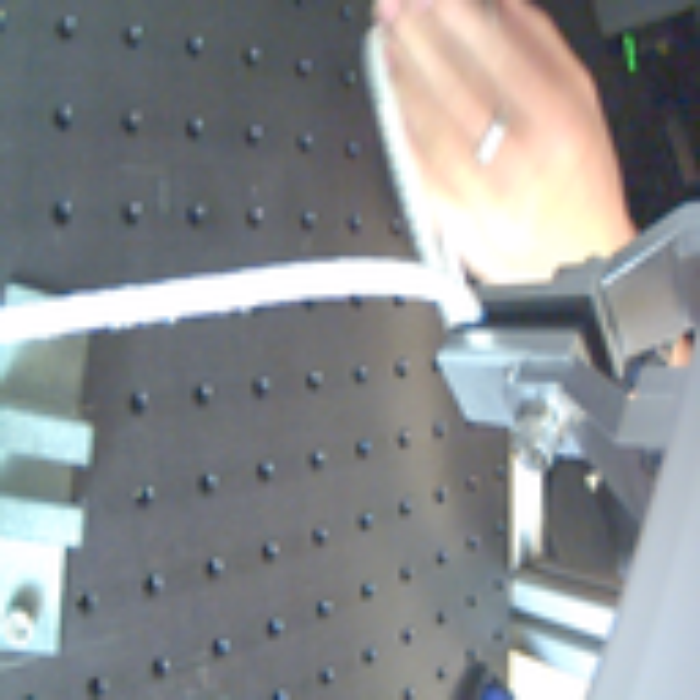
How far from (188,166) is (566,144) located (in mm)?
149

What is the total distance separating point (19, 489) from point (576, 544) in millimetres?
344

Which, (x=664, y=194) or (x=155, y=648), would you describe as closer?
(x=155, y=648)

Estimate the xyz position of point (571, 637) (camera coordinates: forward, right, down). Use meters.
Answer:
(0.315, 0.137, 0.131)

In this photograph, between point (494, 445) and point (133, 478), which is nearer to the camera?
point (133, 478)

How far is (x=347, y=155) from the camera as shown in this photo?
25.1 cm

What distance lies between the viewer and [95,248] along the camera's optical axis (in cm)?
18.3

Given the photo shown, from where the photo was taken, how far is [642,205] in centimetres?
44.3

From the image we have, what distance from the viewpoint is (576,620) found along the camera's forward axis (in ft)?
1.028

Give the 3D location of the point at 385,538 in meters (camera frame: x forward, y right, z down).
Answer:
(0.265, 0.019, 0.067)

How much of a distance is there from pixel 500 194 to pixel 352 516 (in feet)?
0.403

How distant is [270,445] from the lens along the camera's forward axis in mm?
227

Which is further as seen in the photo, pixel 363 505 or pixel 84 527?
pixel 363 505

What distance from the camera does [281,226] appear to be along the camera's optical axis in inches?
9.04

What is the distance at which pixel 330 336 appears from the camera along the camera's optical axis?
246 millimetres

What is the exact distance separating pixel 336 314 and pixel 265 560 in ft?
0.274

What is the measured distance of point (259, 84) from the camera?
223mm
